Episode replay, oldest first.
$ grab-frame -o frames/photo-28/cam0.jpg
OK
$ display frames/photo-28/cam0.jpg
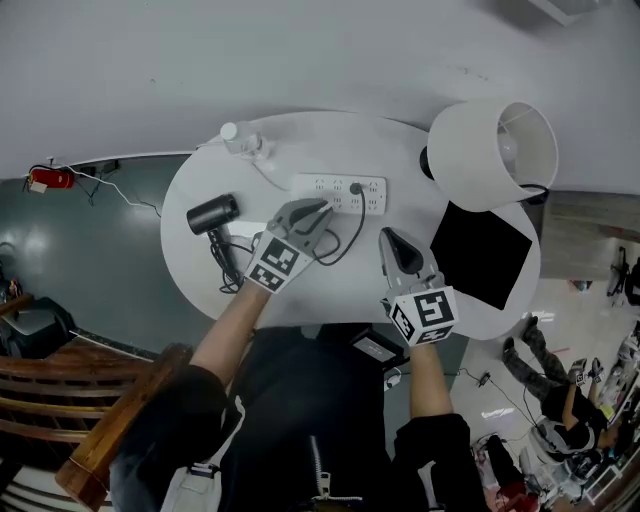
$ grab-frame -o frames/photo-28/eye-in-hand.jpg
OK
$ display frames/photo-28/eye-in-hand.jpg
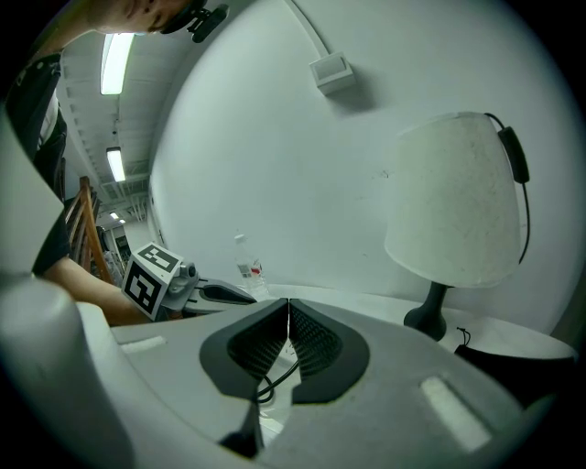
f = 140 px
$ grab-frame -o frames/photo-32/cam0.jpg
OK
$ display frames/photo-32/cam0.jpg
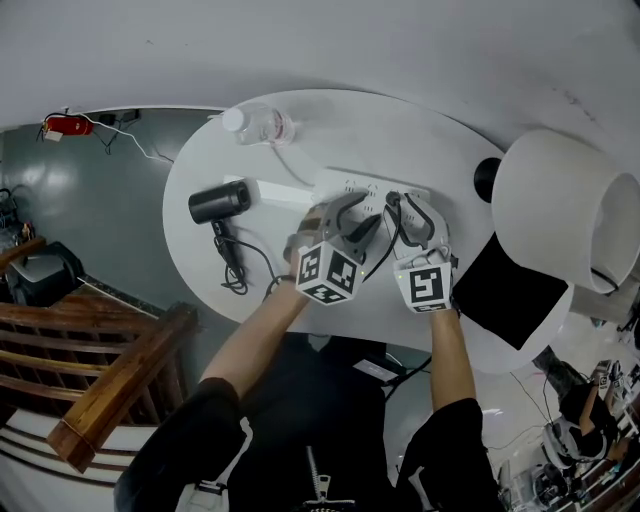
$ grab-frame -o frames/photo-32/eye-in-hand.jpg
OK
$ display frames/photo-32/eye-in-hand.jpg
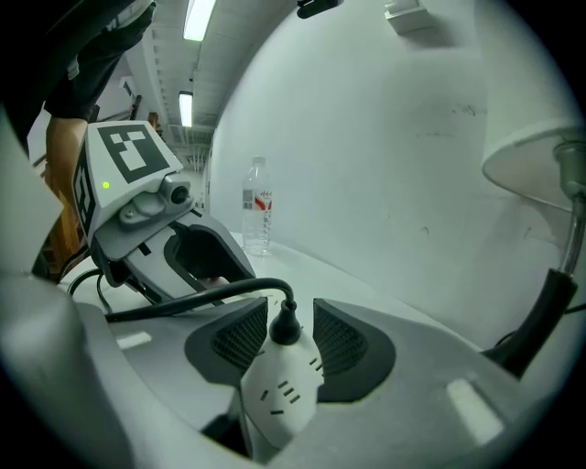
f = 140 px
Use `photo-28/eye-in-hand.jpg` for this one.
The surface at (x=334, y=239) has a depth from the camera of 36.4cm.
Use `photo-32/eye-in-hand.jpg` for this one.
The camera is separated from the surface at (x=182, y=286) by 8.2cm.
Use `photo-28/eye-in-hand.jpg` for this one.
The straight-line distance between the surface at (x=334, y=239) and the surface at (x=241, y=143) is 45.9cm.
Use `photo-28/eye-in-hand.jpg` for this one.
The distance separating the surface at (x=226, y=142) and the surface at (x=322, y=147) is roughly 41.1cm.
